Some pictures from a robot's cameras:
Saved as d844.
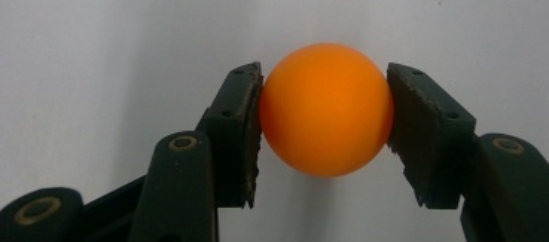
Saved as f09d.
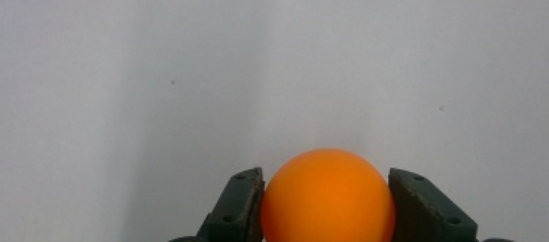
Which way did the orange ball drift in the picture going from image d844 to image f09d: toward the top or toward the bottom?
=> Toward the bottom
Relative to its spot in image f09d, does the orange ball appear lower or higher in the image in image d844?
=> Higher
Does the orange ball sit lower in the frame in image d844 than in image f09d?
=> No
